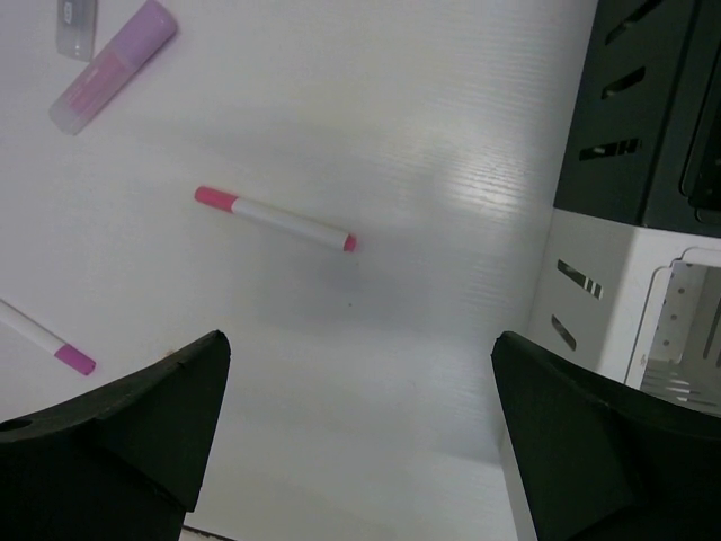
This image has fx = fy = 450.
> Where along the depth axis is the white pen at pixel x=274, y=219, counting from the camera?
32.1 centimetres
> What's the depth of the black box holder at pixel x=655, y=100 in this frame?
17.4 centimetres
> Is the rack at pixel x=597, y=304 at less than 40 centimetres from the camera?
yes
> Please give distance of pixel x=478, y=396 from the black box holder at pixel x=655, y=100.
22.6 centimetres
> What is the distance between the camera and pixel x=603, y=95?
23.4 centimetres
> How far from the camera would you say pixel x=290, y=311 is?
33.8 centimetres
